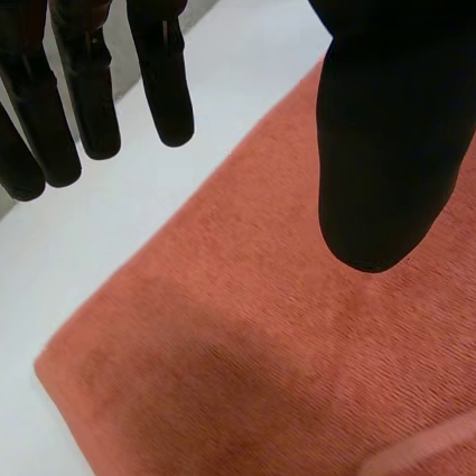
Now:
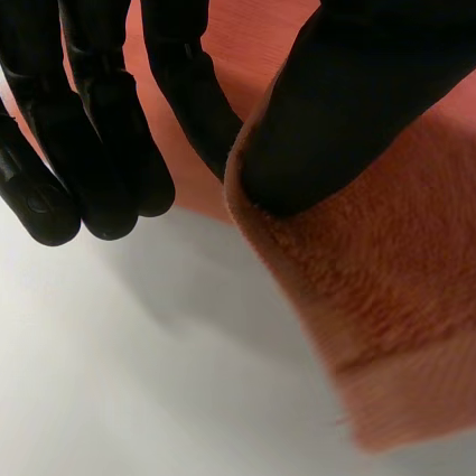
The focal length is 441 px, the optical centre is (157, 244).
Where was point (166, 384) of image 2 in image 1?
out of view
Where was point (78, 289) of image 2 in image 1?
out of view
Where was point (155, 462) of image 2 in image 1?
out of view
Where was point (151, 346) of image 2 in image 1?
out of view
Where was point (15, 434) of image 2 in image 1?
out of view
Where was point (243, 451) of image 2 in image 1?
out of view
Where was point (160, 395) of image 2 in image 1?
out of view
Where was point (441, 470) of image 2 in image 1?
out of view
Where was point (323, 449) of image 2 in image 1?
out of view
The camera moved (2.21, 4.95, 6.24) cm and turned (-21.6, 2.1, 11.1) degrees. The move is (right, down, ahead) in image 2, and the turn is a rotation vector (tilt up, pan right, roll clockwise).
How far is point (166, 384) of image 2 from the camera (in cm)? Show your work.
Match in image 1: out of view, so can't triangulate
Depth by eye ≈ 17.3 cm
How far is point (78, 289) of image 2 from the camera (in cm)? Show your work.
Match in image 1: out of view, so can't triangulate
Depth by eye ≈ 21.9 cm
